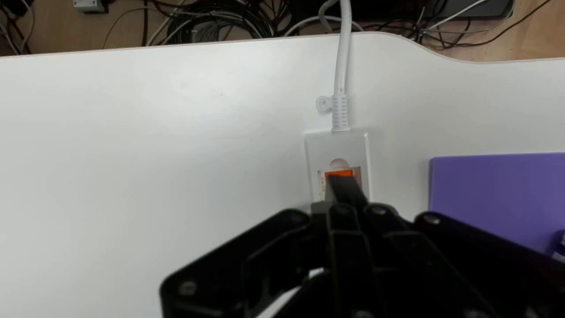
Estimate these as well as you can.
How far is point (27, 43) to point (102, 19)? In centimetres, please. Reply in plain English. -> Around 26.4 cm.
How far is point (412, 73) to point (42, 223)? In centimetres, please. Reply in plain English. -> Around 37.0 cm.
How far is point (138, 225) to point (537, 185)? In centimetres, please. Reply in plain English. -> Around 35.7 cm.
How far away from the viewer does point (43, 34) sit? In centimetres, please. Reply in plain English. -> It's about 102.4 cm away.
